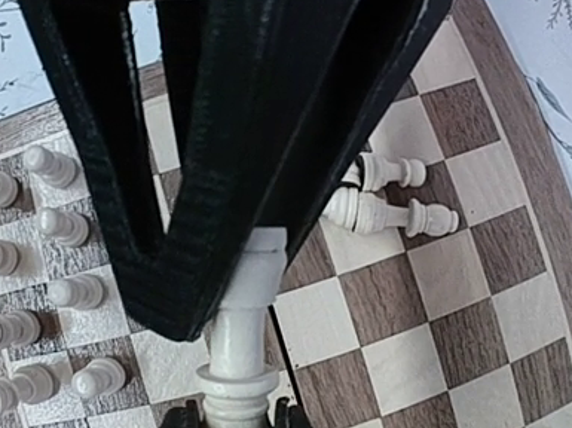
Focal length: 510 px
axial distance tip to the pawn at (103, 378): 6.7 cm.
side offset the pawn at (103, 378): 5.0 cm left.
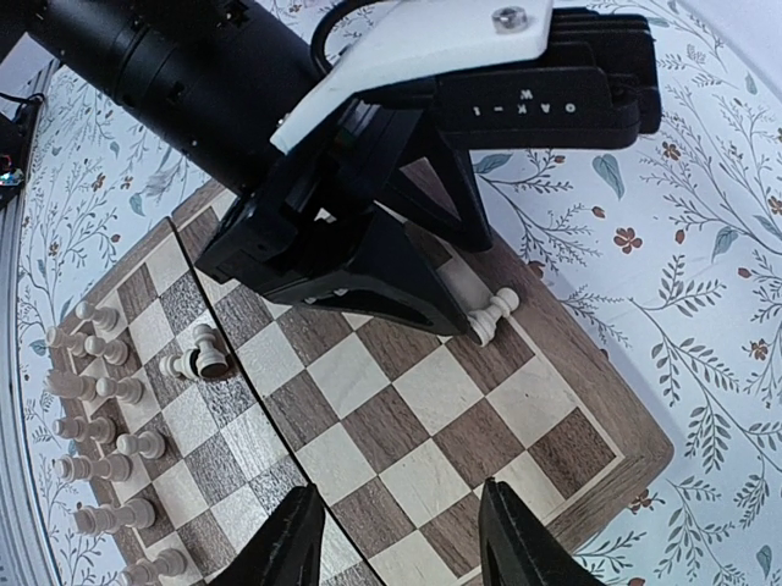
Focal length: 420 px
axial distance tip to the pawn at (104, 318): 12.9 cm.
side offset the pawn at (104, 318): 18.2 cm left.
